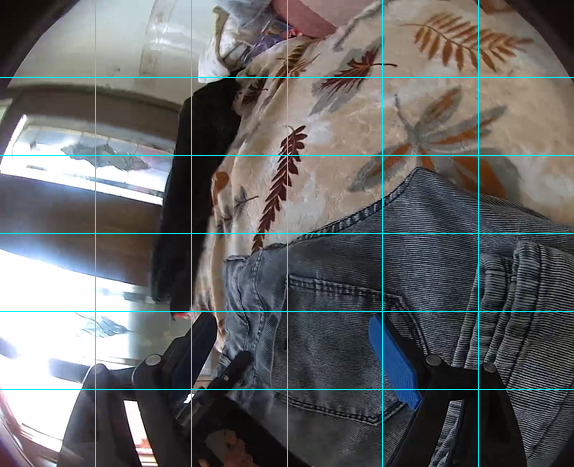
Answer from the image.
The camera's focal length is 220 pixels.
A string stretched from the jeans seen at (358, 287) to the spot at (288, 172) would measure 7.9 inches.
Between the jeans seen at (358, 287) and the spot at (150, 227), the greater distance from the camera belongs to the spot at (150, 227).
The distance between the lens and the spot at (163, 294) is 19.7 inches.
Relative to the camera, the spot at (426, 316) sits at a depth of 4.3 inches.
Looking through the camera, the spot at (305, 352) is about 6.3 inches away.
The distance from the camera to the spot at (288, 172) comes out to 11.2 inches.
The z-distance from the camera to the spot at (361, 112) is 7.8 inches.
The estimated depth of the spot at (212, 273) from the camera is 14.7 inches.
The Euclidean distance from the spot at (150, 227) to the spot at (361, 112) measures 40.1 inches.
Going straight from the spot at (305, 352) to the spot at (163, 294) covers 19.1 inches.
